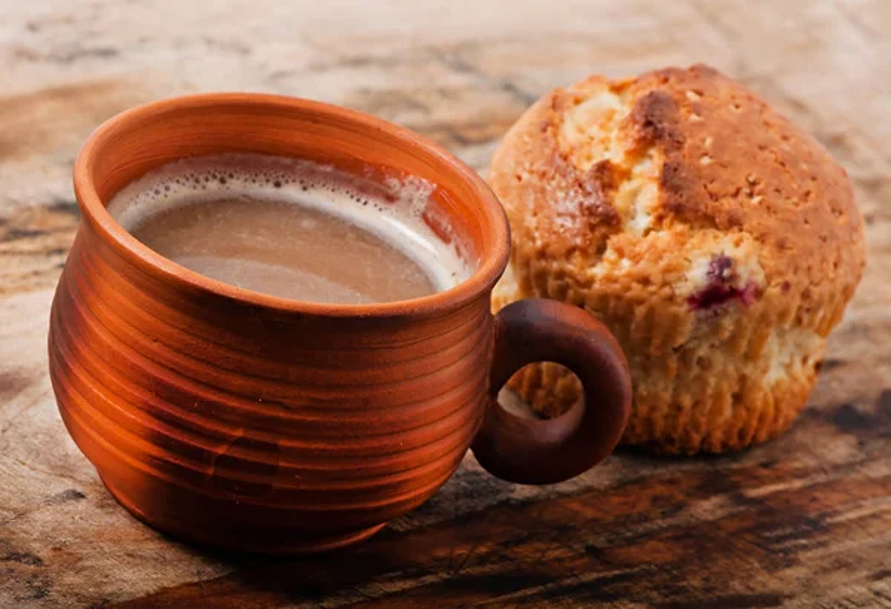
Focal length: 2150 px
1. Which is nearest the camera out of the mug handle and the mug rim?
the mug rim
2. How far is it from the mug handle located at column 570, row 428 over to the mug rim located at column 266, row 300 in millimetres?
roughly 85 mm
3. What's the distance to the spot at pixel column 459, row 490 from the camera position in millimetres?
roughly 466 mm
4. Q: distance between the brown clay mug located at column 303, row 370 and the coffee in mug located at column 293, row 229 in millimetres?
roughly 60 mm
